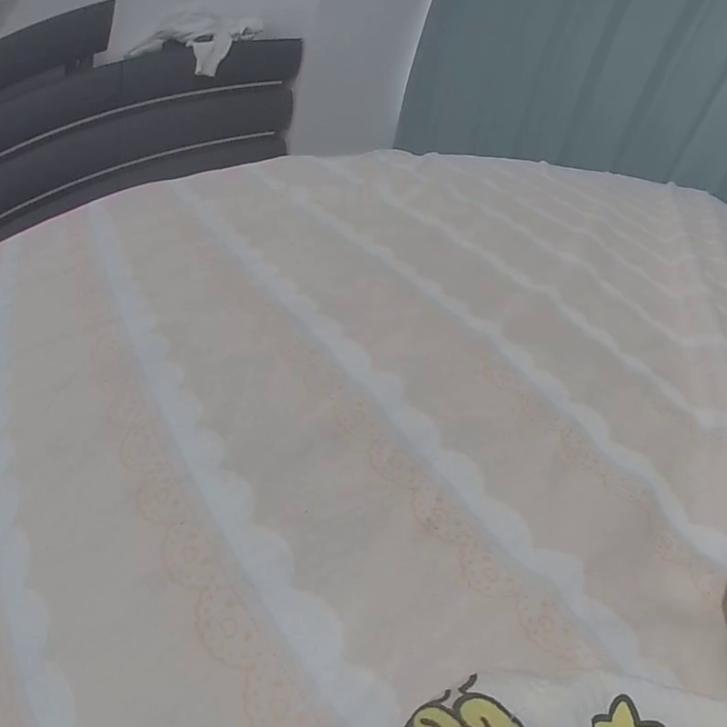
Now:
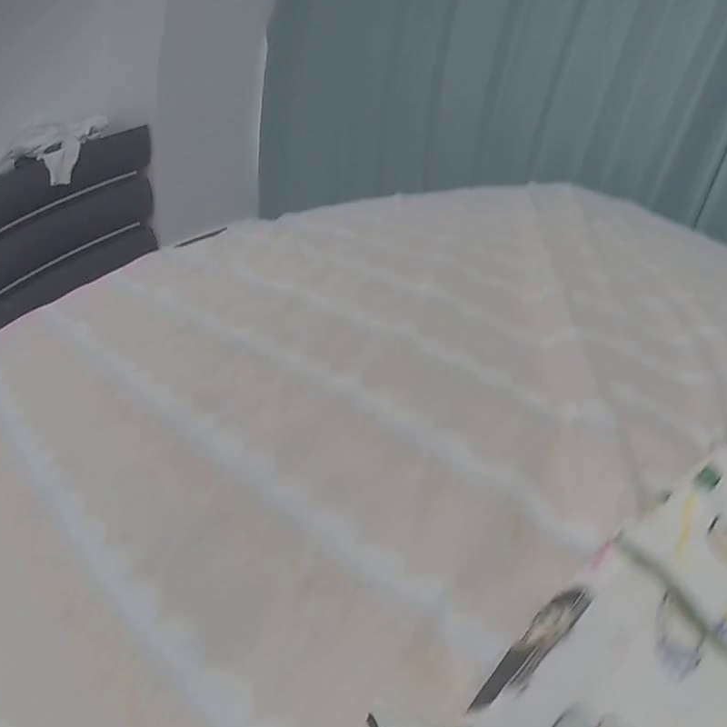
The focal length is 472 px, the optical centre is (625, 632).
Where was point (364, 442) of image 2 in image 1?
[502, 393]
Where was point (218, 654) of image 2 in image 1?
[310, 580]
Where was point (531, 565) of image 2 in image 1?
[660, 566]
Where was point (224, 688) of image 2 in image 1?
[310, 619]
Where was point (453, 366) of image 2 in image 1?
[596, 342]
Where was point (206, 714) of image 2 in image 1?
[283, 645]
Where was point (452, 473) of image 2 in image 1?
[589, 450]
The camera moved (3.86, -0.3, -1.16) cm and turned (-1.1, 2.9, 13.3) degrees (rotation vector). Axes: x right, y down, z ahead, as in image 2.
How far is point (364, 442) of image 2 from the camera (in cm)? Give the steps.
Match in image 1: (502, 393)
Lens distortion: too large to triangulate
Depth by eye ≈ 21.0 cm
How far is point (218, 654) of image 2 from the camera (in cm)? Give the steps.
Match in image 1: (310, 580)
Lens distortion: too large to triangulate
Depth by eye ≈ 13.3 cm
